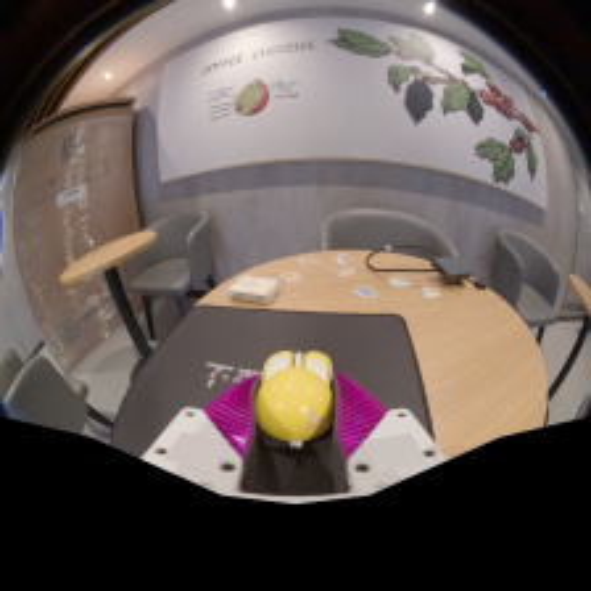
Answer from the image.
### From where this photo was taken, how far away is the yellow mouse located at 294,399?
Around 11.4 centimeters

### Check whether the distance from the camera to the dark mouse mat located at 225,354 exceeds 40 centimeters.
No

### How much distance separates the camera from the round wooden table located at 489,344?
Around 21.4 centimeters

